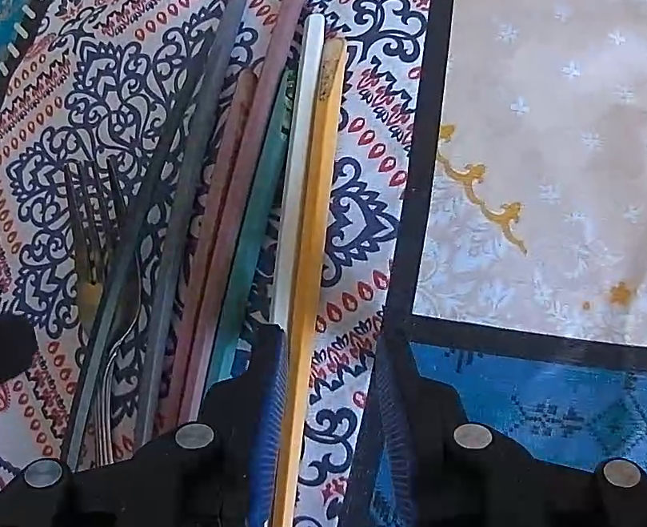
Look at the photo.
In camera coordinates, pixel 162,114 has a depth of 15.2 cm.
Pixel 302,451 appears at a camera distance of 13.0 cm.
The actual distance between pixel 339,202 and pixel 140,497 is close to 9.5 cm.
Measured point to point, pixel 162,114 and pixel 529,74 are 11.7 cm apart.
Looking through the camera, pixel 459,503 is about 7.0 cm away.
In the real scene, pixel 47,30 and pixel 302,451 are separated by 19.1 cm, point to point.
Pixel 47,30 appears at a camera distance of 17.0 cm.
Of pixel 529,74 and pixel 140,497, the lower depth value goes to pixel 140,497.
